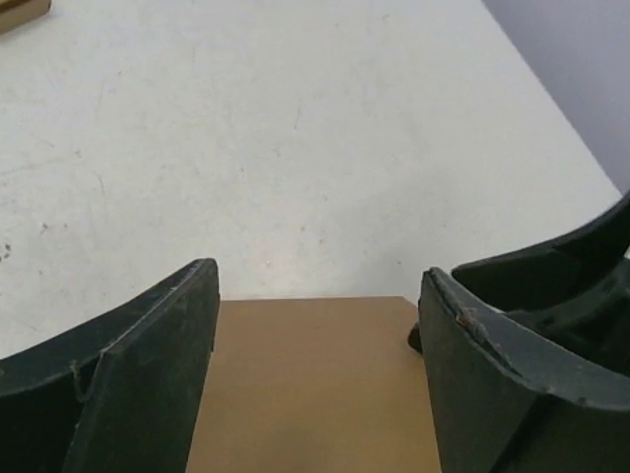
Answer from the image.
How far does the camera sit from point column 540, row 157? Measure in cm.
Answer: 61.5 centimetres.
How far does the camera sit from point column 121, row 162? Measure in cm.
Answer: 38.0 centimetres.
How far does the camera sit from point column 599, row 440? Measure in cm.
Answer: 4.8 centimetres.
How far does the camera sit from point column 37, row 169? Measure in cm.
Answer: 35.2 centimetres.
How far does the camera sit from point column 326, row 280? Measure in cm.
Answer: 41.6 centimetres.
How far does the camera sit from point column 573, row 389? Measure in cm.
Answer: 6.9 centimetres.
